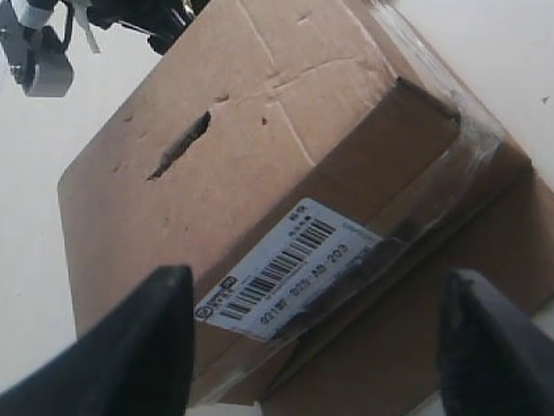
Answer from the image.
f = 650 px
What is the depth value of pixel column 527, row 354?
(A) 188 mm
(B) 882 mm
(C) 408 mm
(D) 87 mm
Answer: (D)
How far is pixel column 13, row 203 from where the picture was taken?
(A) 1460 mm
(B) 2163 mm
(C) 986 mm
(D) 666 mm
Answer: (D)
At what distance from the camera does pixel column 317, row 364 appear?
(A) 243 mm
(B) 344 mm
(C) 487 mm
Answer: (B)
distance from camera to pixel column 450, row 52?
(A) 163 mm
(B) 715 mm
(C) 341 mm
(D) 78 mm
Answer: (C)
